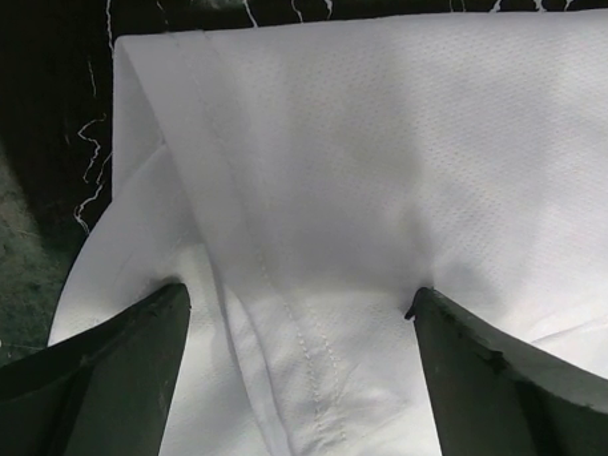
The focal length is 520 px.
How far does the camera sit from the point at [369, 13], in cm? No need to be exact.
Approximately 12 cm.
From where this photo was taken, how far away is the point at [306, 72], in cm? No need to be exact.
Approximately 11 cm.
Report the depth value at the point at [212, 194]. In cm, please. No need to be exact.
Approximately 12 cm.
Quick check: how far is the point at [17, 88] from the point at [143, 318], in cm? No need to be exact.
Approximately 5 cm.
Checking: how far is the point at [143, 318] from my camera right now, in cm? No need to be exact.
Approximately 12 cm.
